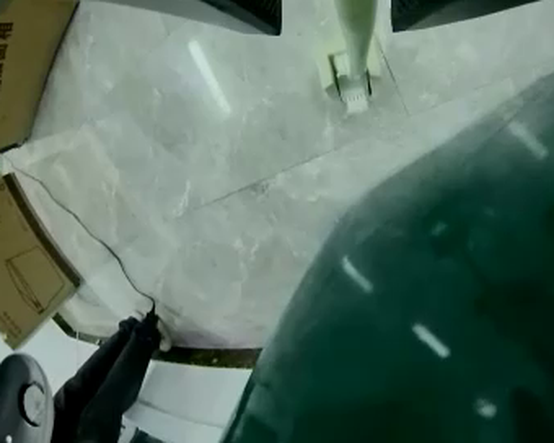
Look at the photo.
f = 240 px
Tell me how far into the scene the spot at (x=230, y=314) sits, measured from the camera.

The spot at (x=230, y=314) is at a depth of 92.2 centimeters.

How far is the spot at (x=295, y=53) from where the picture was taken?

Looking through the camera, the spot at (x=295, y=53) is about 39.9 centimeters away.

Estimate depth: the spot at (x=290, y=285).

The distance from the camera to the spot at (x=290, y=285) comes out to 73.8 centimeters.

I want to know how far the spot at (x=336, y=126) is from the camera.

Looking through the camera, the spot at (x=336, y=126) is about 45.3 centimeters away.

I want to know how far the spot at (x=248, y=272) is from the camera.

Along the camera's viewing axis, the spot at (x=248, y=272) is 76.1 centimeters out.

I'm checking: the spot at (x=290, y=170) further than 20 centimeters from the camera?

yep

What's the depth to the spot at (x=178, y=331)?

The spot at (x=178, y=331) sits 114.9 centimeters from the camera.

